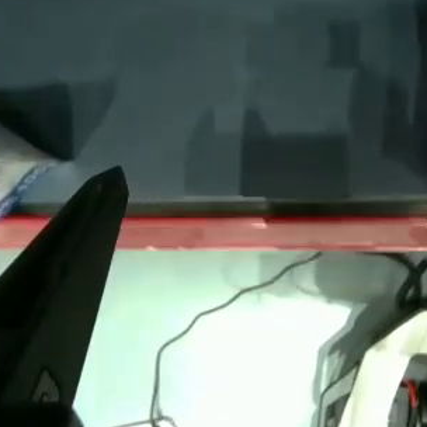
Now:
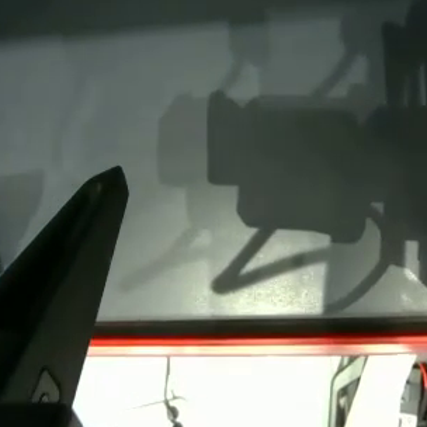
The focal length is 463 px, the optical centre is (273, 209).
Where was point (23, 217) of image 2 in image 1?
[96, 115]
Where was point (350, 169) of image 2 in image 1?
[358, 85]
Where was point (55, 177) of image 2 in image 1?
[126, 85]
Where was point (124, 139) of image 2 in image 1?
[184, 57]
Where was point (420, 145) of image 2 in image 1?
[412, 69]
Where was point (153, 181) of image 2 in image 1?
[205, 90]
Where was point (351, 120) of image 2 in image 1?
[361, 48]
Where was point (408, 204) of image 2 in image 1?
[402, 112]
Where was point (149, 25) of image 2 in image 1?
out of view
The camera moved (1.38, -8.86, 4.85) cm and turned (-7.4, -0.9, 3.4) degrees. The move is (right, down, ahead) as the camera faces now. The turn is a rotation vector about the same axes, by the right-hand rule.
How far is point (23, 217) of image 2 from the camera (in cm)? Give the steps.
In image 1: (96, 115)
Lens distortion: small
Without the rotation = (96, 115) rotated by (7.4, 0.9, -3.4) degrees = (91, 62)
Disparity in y = 62 − 217 = -155 px
Pixels from centre = 62 − 209 = -147 px
Depth = (focal length × move down − pixels from centre × move ahead) ÷ disparity = (463 × (-8.86) − (-147) × 4.85) ÷ (-155) = (-4102.18 − (-712.95)) ÷ (-155) = -3389.23 ÷ (-155) = 21.9 cm
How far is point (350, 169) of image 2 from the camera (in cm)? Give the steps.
In image 1: (358, 85)
Lens distortion: small
Without the rotation = (358, 85) rotated by (7.4, 0.9, -3.4) degrees = (360, 12)
Disparity in y = 12 − 169 = -157 px
Pixels from centre = 12 − 209 = -197 px
Depth = (focal length × move down − pixels from centre × move ahead) ÷ disparity = (463 × (-8.86) − (-197) × 4.85) ÷ (-157) = (-4102.18 − (-955.45)) ÷ (-157) = -3146.73 ÷ (-157) = 20.0 cm
